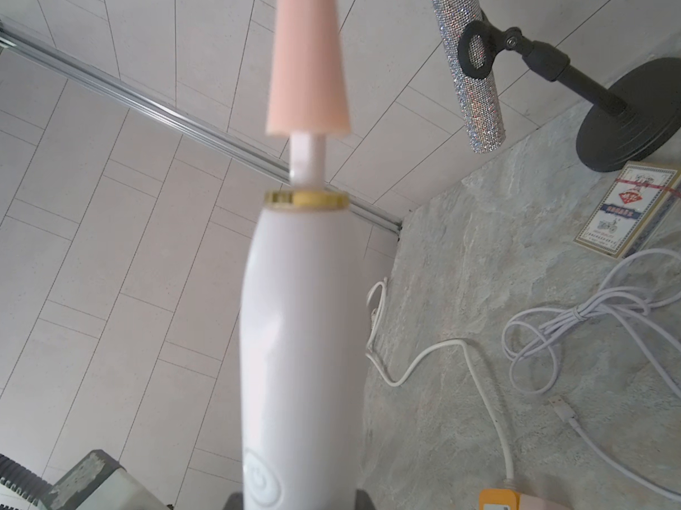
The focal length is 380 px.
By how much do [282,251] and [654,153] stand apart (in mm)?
514

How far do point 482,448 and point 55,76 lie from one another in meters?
1.034

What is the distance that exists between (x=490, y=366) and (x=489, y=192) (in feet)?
0.939

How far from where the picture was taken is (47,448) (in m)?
0.634

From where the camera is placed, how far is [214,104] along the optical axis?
0.797 m

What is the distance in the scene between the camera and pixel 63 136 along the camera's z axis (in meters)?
0.763

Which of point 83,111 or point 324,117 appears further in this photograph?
point 83,111

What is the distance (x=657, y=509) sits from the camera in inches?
12.27

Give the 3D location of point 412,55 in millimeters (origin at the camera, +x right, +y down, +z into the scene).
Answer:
(98, -268, 594)

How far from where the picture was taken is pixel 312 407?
6.4 cm

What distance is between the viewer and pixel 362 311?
2.72 inches

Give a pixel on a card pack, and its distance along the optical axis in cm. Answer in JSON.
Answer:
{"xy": [626, 209], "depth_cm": 42.4}

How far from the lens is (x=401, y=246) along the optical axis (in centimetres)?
89.7

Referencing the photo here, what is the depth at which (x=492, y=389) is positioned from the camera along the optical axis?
1.640 feet

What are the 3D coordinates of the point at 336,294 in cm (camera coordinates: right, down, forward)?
(-0.1, 0.7, 6.4)

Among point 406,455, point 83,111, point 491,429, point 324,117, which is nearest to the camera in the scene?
point 324,117

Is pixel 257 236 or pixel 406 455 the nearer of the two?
pixel 257 236

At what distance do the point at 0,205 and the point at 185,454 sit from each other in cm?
60.6
